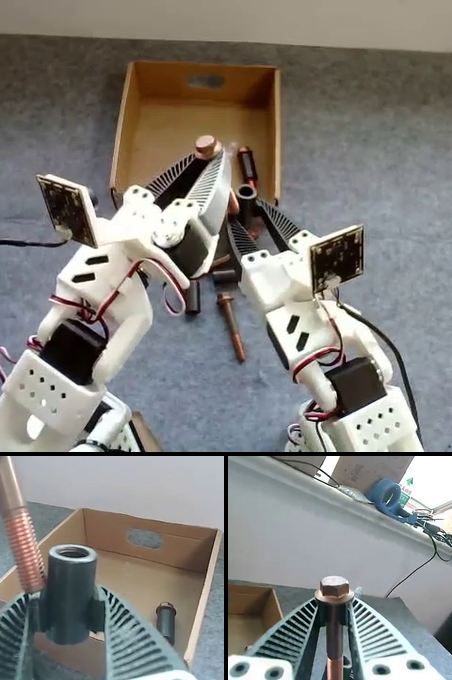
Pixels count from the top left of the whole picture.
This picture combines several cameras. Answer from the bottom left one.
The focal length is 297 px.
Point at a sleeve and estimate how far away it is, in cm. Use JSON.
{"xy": [69, 590], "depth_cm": 11.1}
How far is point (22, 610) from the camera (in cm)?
10.7
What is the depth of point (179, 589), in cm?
35.1
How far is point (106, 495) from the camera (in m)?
0.512
